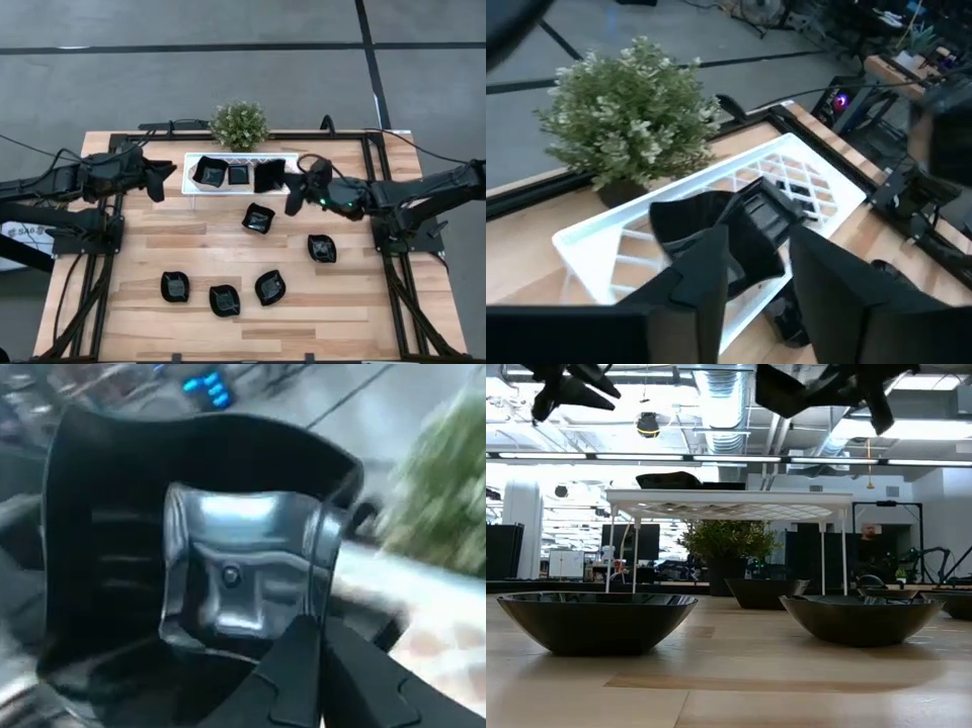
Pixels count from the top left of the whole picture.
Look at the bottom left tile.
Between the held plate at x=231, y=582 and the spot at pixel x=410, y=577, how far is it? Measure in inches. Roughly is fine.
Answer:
Around 9 inches
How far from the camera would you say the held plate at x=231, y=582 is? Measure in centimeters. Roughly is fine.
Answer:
Around 13 centimeters
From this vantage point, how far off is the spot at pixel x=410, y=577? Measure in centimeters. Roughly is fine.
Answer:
Around 31 centimeters
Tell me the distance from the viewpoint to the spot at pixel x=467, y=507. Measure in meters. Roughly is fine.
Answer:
Around 0.31 meters
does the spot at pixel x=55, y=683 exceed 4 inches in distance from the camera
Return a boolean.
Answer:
True
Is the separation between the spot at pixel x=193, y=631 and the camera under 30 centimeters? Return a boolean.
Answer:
True
